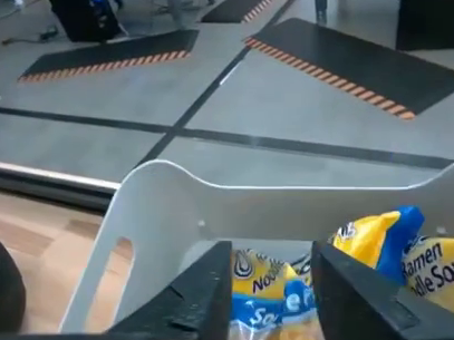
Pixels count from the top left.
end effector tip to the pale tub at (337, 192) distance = 10 cm
